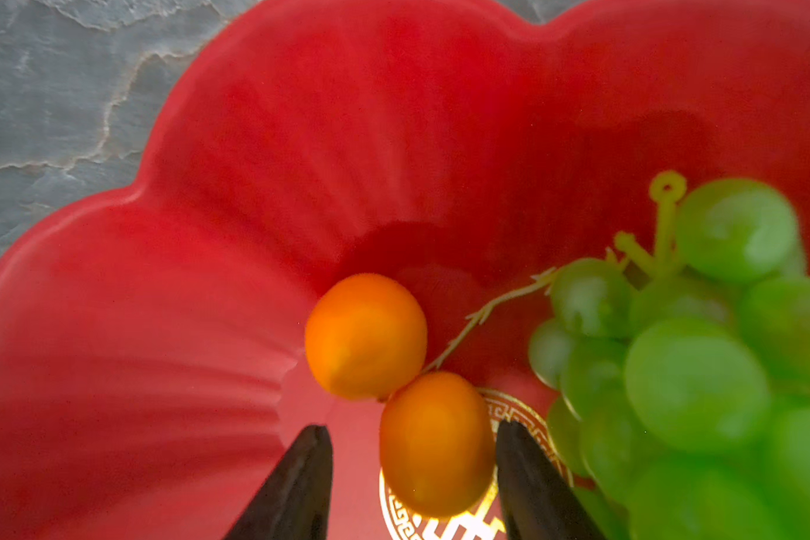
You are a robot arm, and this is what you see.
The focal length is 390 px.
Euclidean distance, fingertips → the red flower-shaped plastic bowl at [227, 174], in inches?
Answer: 2.9
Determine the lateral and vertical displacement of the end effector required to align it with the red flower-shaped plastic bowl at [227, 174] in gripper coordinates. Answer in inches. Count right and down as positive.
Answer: (-1.6, -2.2)
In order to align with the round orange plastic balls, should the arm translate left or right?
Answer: left
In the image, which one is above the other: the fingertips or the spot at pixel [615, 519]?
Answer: the fingertips
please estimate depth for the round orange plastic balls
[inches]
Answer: 3.9
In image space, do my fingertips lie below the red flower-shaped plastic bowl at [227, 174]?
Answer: yes
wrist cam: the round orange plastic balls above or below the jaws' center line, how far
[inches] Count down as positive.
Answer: -0.8
